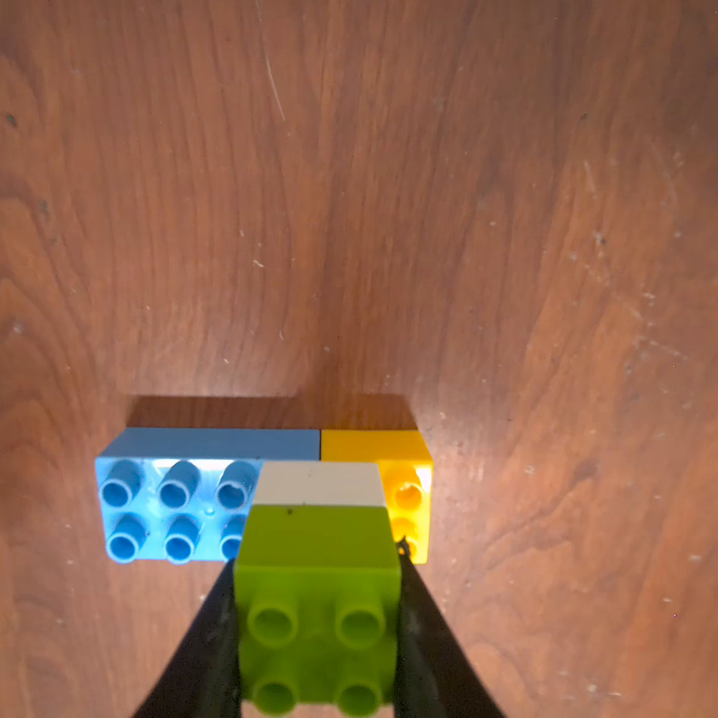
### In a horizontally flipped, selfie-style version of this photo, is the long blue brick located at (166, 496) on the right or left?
Right

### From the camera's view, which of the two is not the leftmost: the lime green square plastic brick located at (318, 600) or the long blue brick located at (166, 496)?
The lime green square plastic brick

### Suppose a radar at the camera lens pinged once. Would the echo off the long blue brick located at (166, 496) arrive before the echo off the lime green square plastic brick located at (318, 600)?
No

